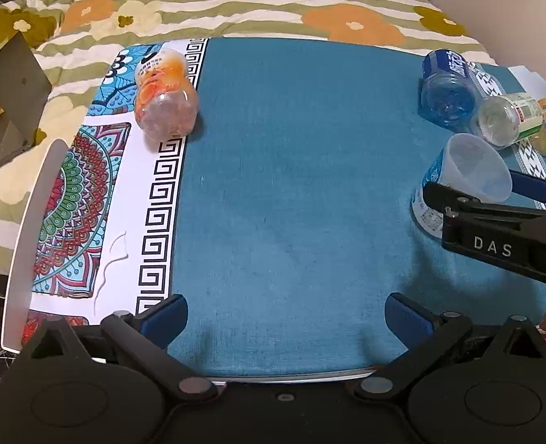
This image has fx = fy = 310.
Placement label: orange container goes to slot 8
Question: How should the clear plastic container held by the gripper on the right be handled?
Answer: Grip it gently so that its thin plastic sides don't get crushed.

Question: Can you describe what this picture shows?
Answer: A black gripper reaches over a blue surface with a patterned border, where several small plastic containers lie near the top corners and another black gripper marked DAS touches a clear one on the right.

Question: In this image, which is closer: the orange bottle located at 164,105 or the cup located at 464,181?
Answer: the cup

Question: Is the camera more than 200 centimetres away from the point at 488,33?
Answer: no

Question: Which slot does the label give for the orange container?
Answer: Slot 8

